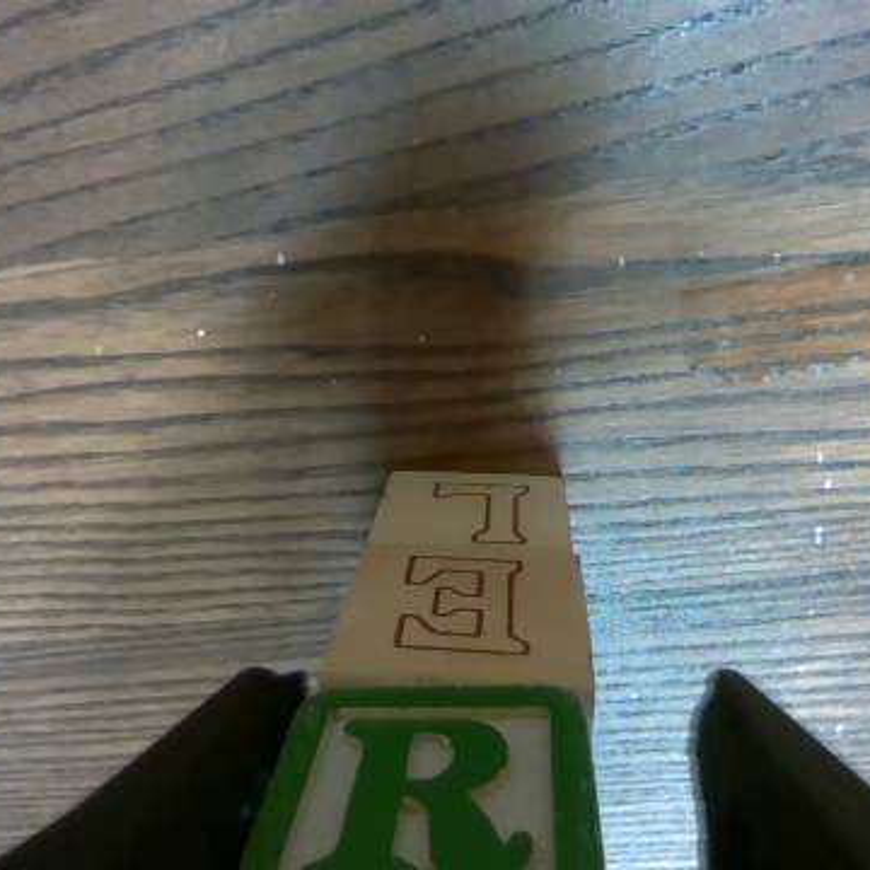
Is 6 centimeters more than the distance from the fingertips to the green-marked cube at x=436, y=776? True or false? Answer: True.
